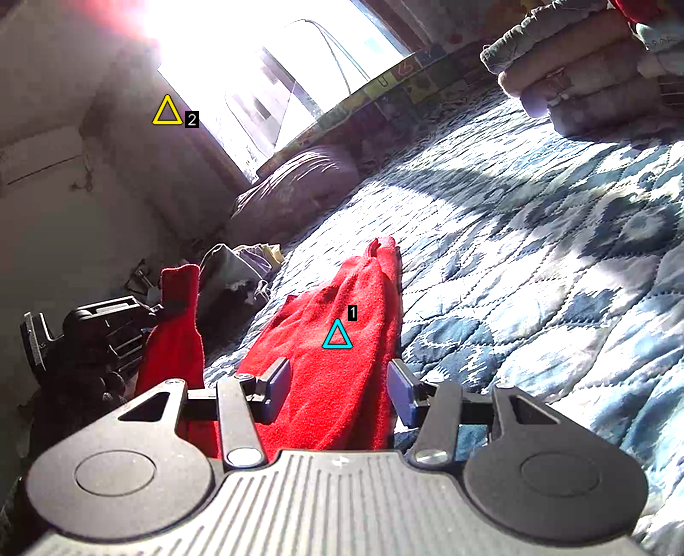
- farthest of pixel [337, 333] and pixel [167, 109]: pixel [167, 109]
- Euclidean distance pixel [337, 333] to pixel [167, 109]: 233.3 centimetres
